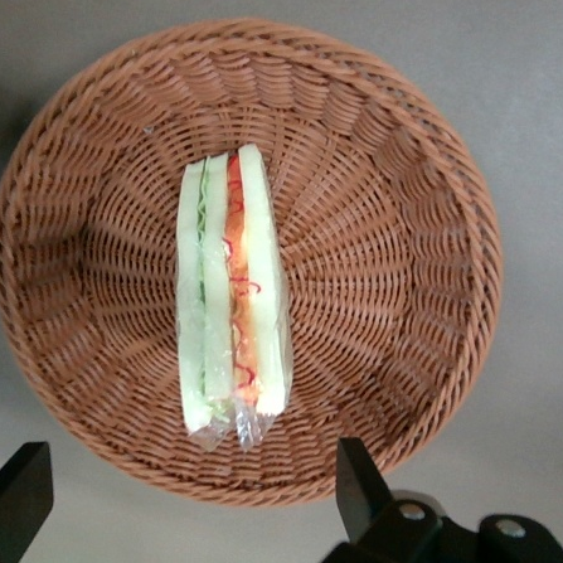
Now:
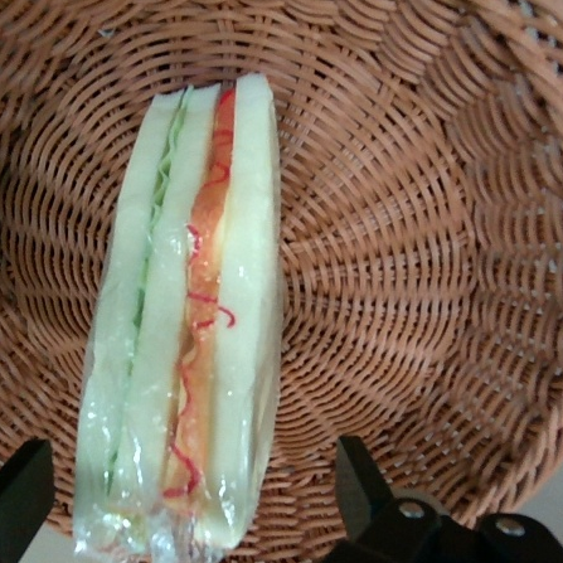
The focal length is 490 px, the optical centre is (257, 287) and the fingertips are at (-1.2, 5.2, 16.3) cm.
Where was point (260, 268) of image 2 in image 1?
[270, 257]
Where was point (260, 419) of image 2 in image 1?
[283, 348]
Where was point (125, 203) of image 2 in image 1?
[181, 233]
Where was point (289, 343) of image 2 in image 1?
[294, 317]
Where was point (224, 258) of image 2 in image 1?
[248, 254]
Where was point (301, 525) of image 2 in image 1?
[323, 452]
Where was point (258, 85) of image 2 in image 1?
[252, 151]
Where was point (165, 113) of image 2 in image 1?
[195, 175]
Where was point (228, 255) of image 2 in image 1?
[250, 252]
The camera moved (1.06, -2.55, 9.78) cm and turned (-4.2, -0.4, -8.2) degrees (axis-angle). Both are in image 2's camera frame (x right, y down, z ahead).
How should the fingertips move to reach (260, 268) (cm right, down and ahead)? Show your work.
In image 1: (270, 257)
Lens distortion: small
Without the rotation = (270, 257) rotated by (4.2, 0.4, 8.2) degrees = (280, 223)
Shift in y = 223 - 268 = -45 px
Pixels from centre = 223 - 287 = -64 px
Depth = (focal length * move down - pixels from centre * move ahead) / shift = (490 * (-2.55) - (-64) * 9.78) / (-45) = (-1249.5 - (-625.92)) / (-45) = -623.58 / (-45) = 13.9 cm
Right of the camera = (x - centre x) * depth / focal length = (260 - 257) * 13.9 / 490 = 0.1 cm
Down from the camera = (y - centre y) * depth / focal length = (268 - 287) * 13.9 / 490 = -0.5 cm
Offset = (right, down, depth) - fingertips = (0.1, -0.5, 13.9) - (-1.2, 5.2, 16.3) = (1.3, -5.7, -2.4) cm
Between the fingers? no
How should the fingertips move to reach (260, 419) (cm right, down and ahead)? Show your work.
In image 1: (283, 348)
Lens distortion: small
Without the rotation = (283, 348) rotated by (4.2, 0.4, 8.2) degrees = (280, 315)
Shift in y = 315 - 419 = -104 px
Pixels from centre = 315 - 287 = 28 px
Depth = (focal length * move down - pixels from centre * move ahead) / shift = (490 * (-2.55) - 28 * 9.78) / (-104) = (-1249.5 - 273.84) / (-104) = -1523.34 / (-104) = 14.6 cm
Right of the camera = (x - centre x) * depth / focal length = (260 - 257) * 14.6 / 490 = 0.1 cm
Down from the camera = (y - centre y) * depth / focal length = (419 - 287) * 14.6 / 490 = 3.9 cm
Offset = (right, down, depth) - fingertips = (0.1, 3.9, 14.6) - (-1.2, 5.2, 16.3) = (1.3, -1.3, -1.7) cm
Between the fingers? maybe
